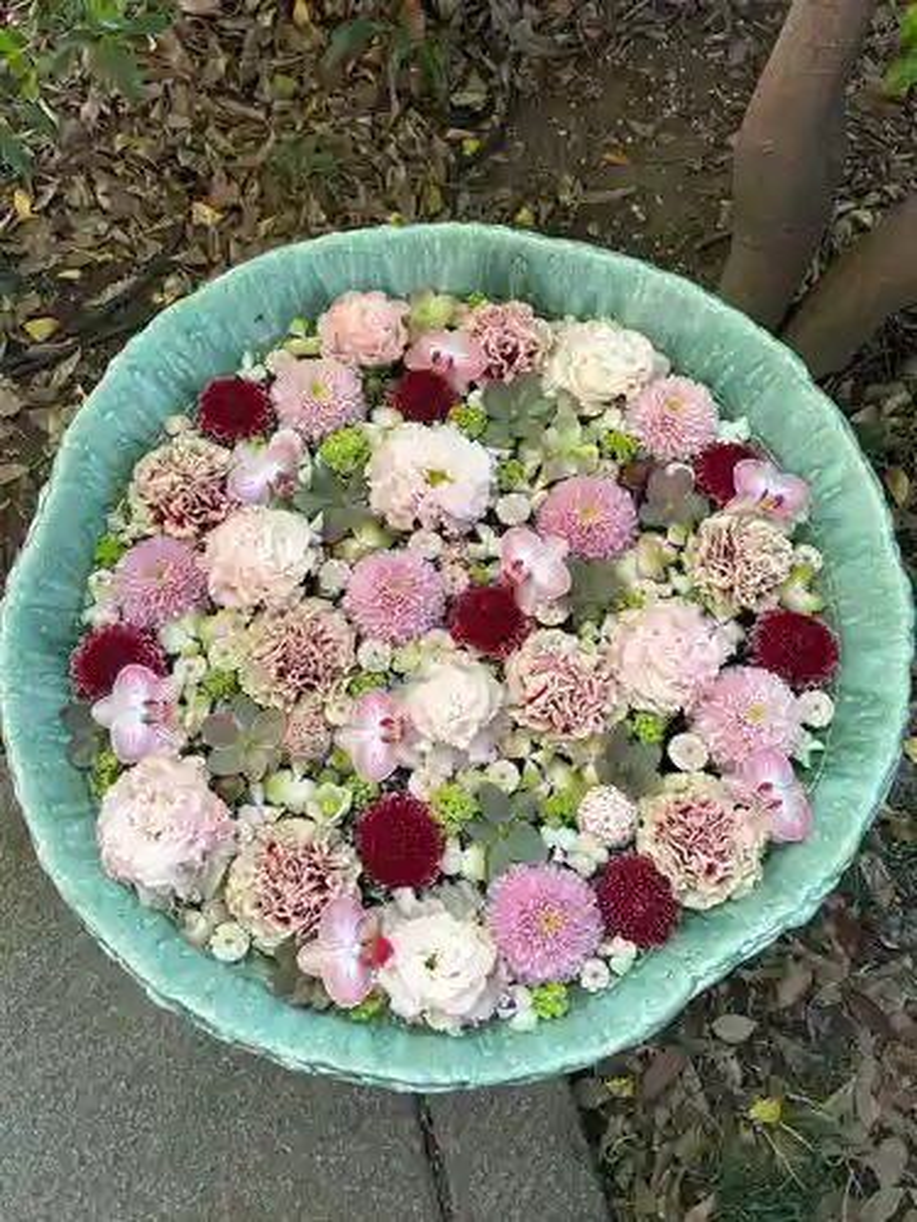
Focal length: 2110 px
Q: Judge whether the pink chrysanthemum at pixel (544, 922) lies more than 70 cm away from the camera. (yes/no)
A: Yes.
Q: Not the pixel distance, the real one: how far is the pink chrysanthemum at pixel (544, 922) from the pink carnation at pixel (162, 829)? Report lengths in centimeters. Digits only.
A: 19.2
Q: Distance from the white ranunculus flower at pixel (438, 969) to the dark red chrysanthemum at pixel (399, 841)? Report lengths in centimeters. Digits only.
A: 6.7
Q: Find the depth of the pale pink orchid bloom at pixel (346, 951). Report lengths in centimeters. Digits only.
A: 102.6
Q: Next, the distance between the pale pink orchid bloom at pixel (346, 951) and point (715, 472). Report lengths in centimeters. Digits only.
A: 31.8
